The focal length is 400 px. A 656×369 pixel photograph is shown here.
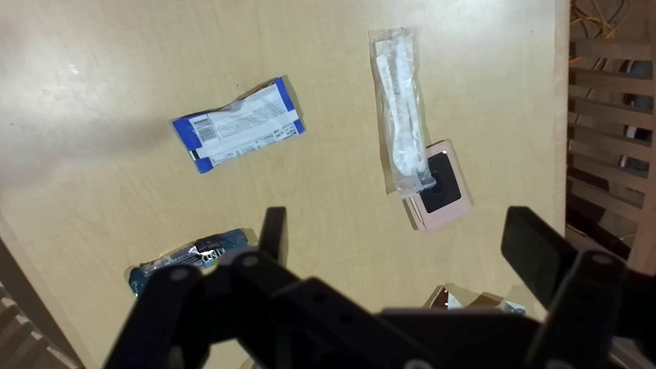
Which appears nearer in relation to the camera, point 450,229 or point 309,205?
point 309,205

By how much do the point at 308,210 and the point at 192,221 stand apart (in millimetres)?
153

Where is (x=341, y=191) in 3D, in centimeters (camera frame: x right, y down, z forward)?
(1.7, 1.0, 53.4)

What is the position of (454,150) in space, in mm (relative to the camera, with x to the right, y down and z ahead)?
(167, -44, 531)

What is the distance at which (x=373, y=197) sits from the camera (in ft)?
1.78

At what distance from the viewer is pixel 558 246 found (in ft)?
0.42

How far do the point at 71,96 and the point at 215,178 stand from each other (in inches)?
7.20

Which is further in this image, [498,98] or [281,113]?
[498,98]

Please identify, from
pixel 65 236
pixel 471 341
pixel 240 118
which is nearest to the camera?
pixel 471 341

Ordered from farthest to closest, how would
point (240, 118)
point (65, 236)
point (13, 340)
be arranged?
point (13, 340), point (65, 236), point (240, 118)

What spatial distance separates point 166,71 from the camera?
0.45m

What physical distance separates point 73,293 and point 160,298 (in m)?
0.56

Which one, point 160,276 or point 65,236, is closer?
point 160,276

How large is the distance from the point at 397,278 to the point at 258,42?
379mm

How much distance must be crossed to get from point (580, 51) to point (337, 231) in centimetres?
38.9

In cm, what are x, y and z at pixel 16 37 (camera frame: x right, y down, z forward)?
(-33.2, -15.7, 42.3)

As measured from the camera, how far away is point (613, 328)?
86 millimetres

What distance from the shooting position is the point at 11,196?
19.09 inches

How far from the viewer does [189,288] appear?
0.331 feet

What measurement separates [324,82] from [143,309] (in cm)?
41.6

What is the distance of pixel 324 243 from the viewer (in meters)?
0.56

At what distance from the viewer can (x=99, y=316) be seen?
56.3 centimetres

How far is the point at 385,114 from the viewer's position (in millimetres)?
495
